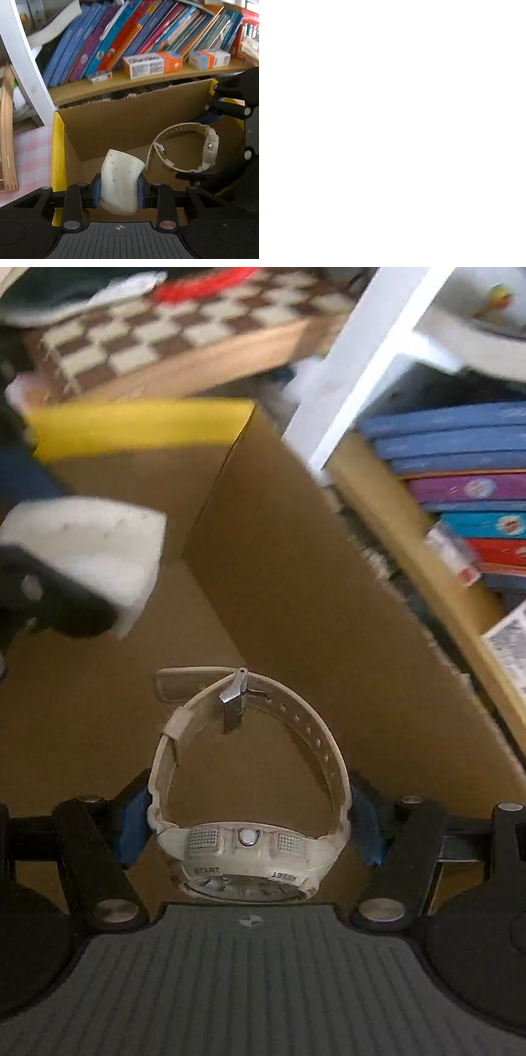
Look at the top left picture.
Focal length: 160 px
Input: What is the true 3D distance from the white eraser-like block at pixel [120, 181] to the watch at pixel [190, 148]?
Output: Around 18.8cm.
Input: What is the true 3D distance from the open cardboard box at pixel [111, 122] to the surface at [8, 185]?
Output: Around 20.5cm.
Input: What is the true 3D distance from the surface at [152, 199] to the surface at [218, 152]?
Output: Around 19.9cm.
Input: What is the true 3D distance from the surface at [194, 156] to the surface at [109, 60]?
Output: Around 29.3cm.
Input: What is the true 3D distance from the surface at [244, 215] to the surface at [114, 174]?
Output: Around 10.3cm.
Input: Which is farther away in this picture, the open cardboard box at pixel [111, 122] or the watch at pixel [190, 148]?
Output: the watch
